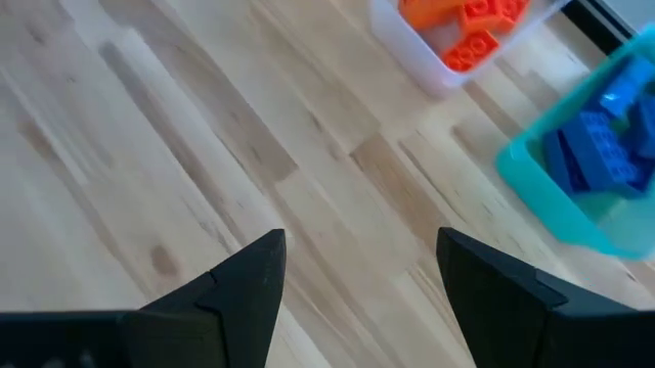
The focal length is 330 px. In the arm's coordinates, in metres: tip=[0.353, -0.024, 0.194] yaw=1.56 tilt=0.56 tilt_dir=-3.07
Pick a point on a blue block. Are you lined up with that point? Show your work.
Blue block: at (608, 169)
Spot straight below the gripper: (356, 247)
Offset right in the image ≈ 0.206 m
Offset up in the image ≈ 0.063 m
Image right, in the arm's axes = (cos(yaw), sin(yaw)) = (cos(1.56), sin(1.56)) = (0.011, 1.000)
Image up, in the arm's axes = (-sin(yaw), cos(yaw)) = (-1.000, 0.011)
Move = offset right × image right + offset up × image up = 0.206 × (0.011, 1.000) + 0.063 × (-1.000, 0.011) = (-0.061, 0.207) m
Goal = tip + move = (0.353, -0.024) + (-0.061, 0.207) = (0.292, 0.183) m
Length of the move = √((-0.061)² + 0.207²) = 0.216 m
Lined up (within 0.02 m)? 0.216 ≥ 0.02, so no
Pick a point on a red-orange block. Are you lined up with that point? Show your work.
Red-orange block: at (476, 47)
Spot straight below the gripper: (356, 247)
Offset right in the image ≈ 0.115 m
Offset up in the image ≈ 0.187 m
Image right, in the arm's axes = (cos(yaw), sin(yaw)) = (cos(1.56), sin(1.56)) = (0.011, 1.000)
Image up, in the arm's axes = (-sin(yaw), cos(yaw)) = (-1.000, 0.011)
Move = offset right × image right + offset up × image up = 0.115 × (0.011, 1.000) + 0.187 × (-1.000, 0.011) = (-0.186, 0.117) m
Goal = tip + move = (0.353, -0.024) + (-0.186, 0.117) = (0.167, 0.093) m
Length of the move = √((-0.186)² + 0.117²) = 0.220 m
Lined up (within 0.02 m)? 0.220 ≥ 0.02, so no
